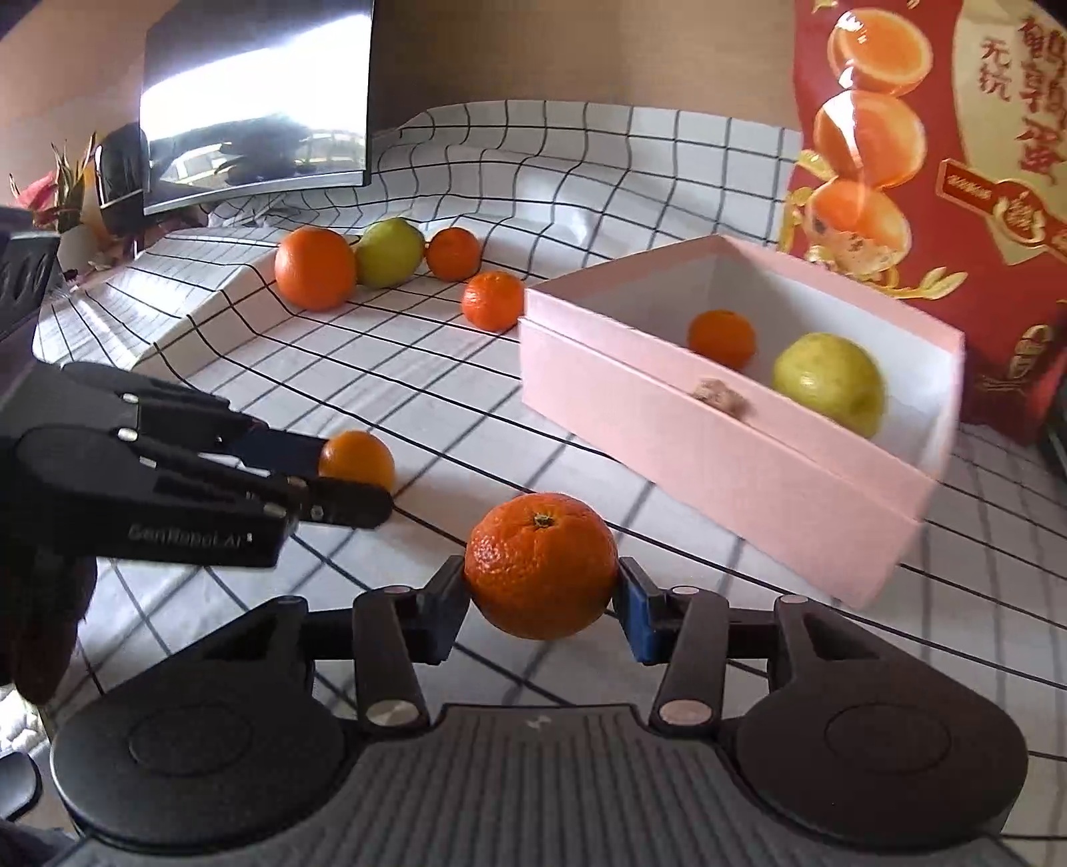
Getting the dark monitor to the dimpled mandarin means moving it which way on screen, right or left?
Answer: Right
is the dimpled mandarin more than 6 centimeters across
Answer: No
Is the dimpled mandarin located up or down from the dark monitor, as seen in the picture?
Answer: Down
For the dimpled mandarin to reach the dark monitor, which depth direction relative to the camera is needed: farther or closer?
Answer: Farther
